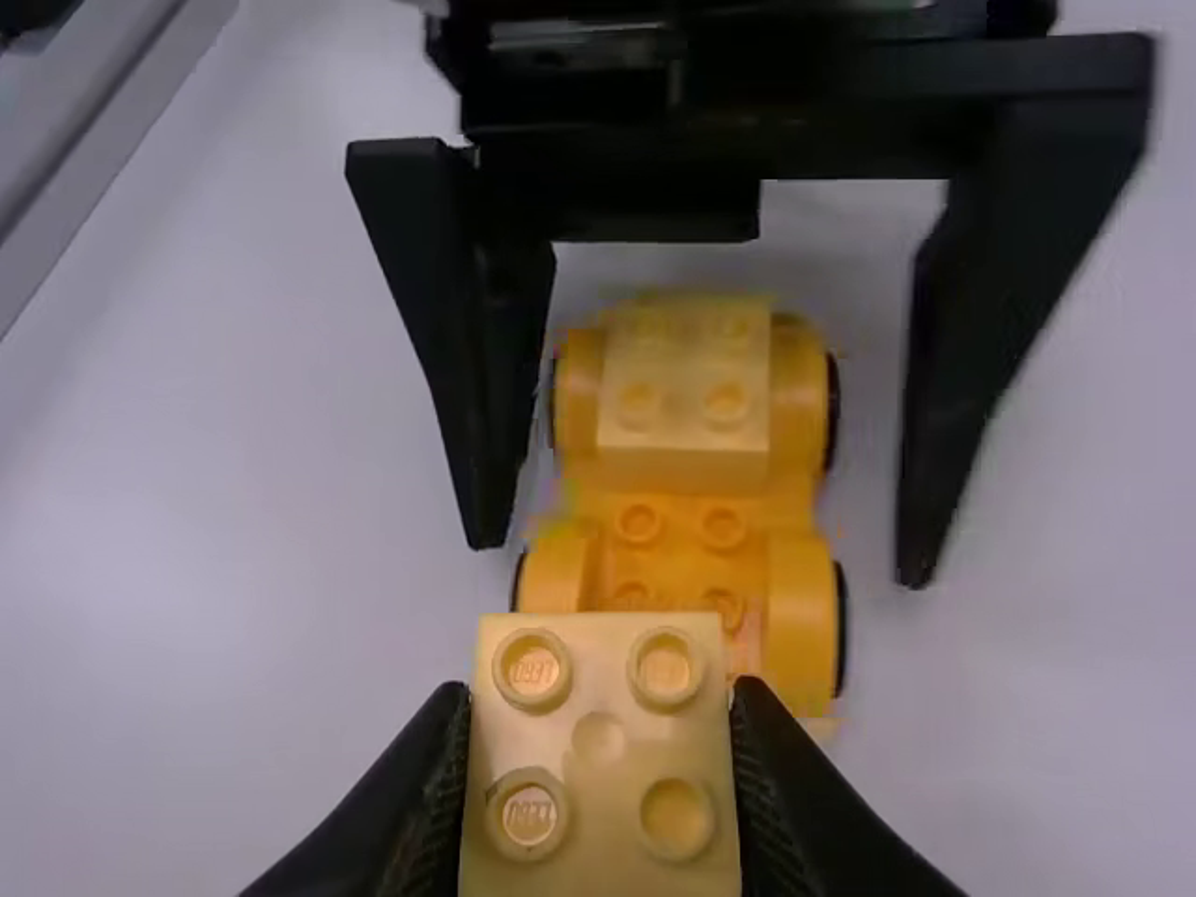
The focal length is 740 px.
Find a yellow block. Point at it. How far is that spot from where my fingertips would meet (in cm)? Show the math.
Where the fingertips would meet: at (605, 725), depth: about 9.5 cm
Yellow block: at (600, 795), depth: about 8.5 cm
Forward = object depth - fingertip depth = 8.5 - 9.5 = -1.0 cm
Right of the fingertips: about -0.1 cm
Down from the fingertips: about 0.4 cm
Straight-line distance = sqrt(forward^2 + right^2 + down^2) = sqrt((-1.0)^2 + (-0.1)^2 + 0.4^2) = 1.1 cm
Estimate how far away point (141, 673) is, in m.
0.17
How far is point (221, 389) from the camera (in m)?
0.21
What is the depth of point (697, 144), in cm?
13.2
